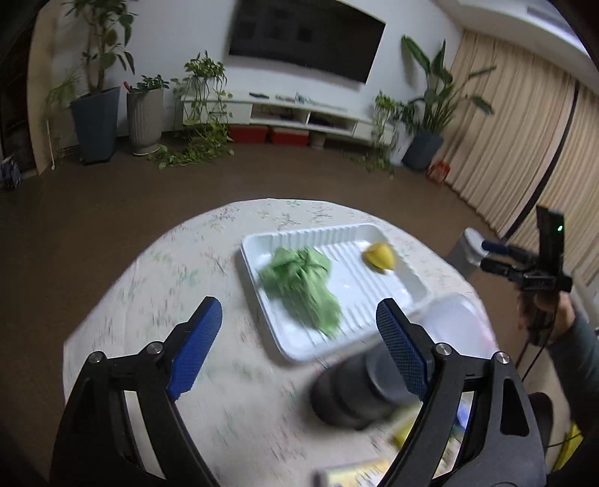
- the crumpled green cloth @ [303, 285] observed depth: 28.0 cm.
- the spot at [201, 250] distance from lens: 33.3 cm.
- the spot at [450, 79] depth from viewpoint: 178.0 cm.
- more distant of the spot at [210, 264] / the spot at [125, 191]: The spot at [125, 191].
